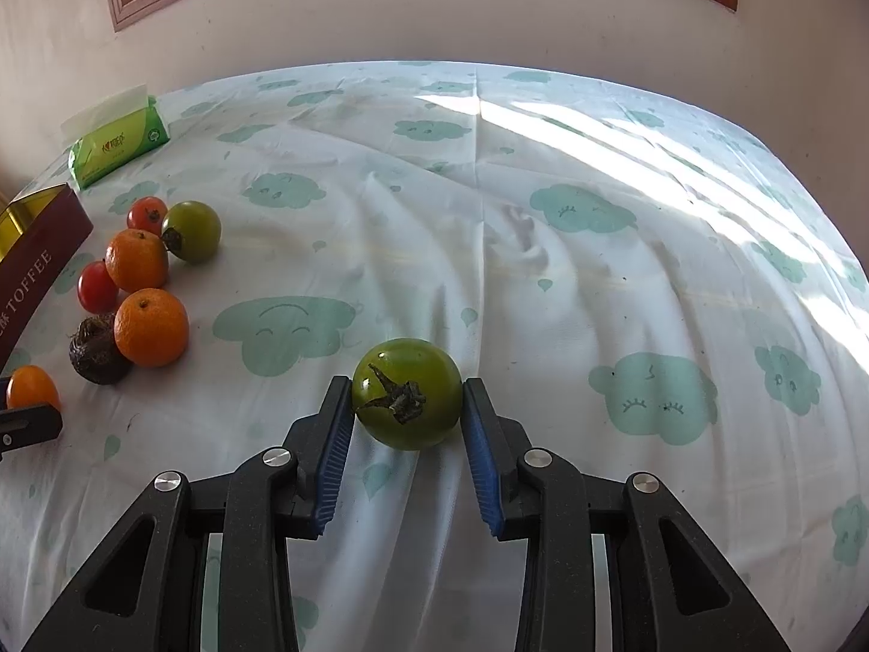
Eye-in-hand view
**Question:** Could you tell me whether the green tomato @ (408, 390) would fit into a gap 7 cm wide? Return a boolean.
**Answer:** True

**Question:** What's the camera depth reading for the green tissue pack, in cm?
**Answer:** 30.3 cm

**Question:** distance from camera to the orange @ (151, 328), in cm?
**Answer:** 13.2 cm

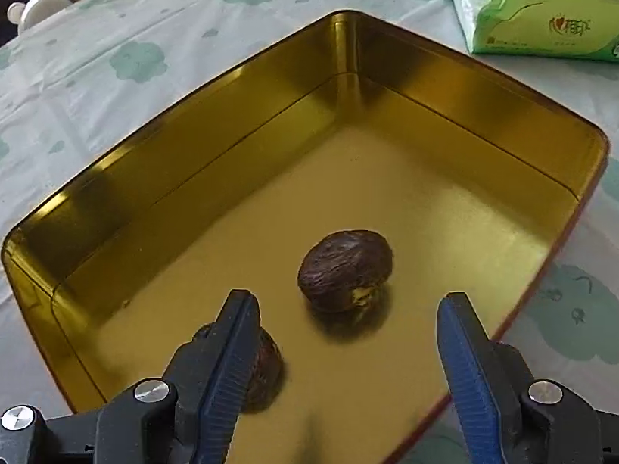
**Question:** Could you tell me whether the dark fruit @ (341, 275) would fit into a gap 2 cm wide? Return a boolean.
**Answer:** False

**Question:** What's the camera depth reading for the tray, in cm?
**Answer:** 27.1 cm

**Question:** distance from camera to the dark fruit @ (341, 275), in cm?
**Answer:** 17.7 cm

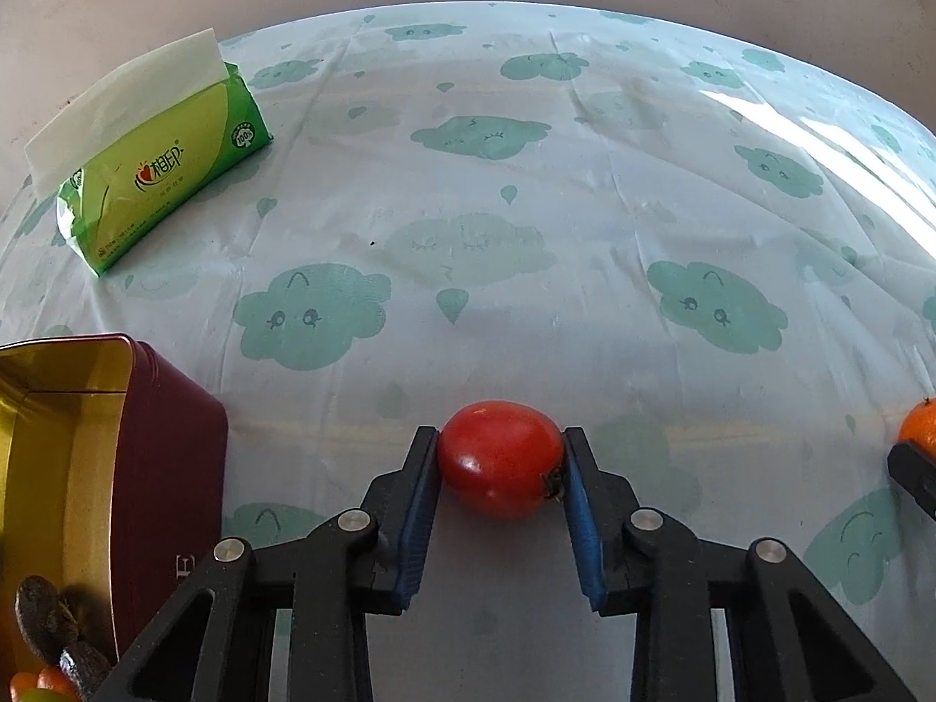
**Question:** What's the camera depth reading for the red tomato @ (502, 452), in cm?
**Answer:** 10.0 cm

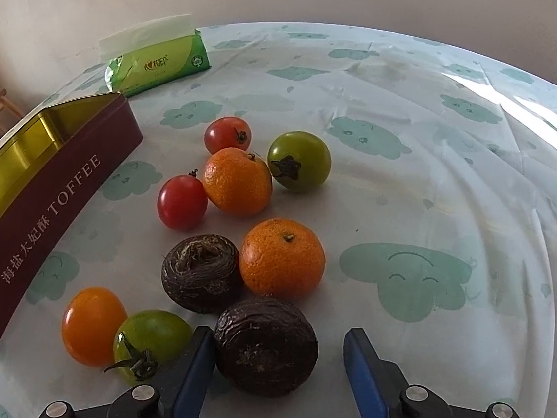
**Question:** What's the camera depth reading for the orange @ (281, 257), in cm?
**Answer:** 12.3 cm

